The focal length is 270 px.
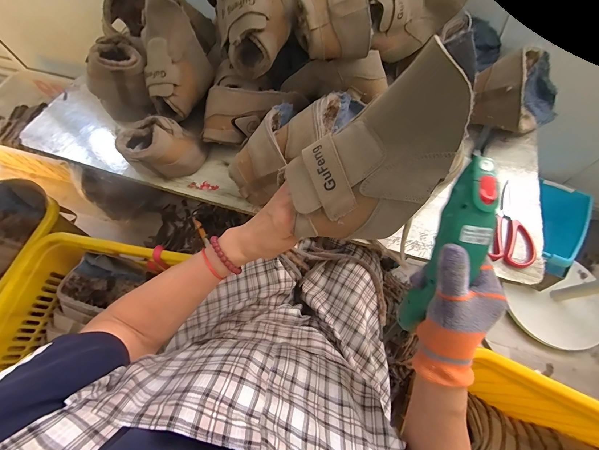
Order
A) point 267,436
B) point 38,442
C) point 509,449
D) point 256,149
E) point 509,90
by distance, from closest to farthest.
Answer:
point 38,442, point 267,436, point 256,149, point 509,90, point 509,449

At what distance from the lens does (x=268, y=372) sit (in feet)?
0.928

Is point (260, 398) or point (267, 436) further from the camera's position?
point (260, 398)

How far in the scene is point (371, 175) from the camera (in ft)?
0.923

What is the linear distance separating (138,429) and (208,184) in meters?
0.486

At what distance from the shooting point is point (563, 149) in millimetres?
1006

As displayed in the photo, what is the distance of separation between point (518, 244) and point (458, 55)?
450 mm

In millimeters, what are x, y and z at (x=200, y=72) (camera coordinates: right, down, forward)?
(-204, -315, 555)

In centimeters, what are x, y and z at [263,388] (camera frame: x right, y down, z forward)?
(-3.4, 15.5, 25.4)

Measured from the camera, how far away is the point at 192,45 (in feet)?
1.737

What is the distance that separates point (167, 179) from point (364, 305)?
1.658 feet

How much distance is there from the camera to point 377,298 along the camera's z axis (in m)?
0.523

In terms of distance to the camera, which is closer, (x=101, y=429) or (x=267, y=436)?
(x=101, y=429)

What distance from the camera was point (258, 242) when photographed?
0.337 m

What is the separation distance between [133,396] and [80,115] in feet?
2.624

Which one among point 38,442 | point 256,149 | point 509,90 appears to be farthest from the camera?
point 509,90

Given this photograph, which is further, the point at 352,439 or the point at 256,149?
the point at 256,149

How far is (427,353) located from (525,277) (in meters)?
0.356

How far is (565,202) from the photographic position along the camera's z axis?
39.27 inches

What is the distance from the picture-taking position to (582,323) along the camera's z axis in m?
0.913

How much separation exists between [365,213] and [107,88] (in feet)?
2.183

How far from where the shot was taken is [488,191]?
0.226 m

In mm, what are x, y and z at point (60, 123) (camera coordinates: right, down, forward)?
(-627, -268, 704)
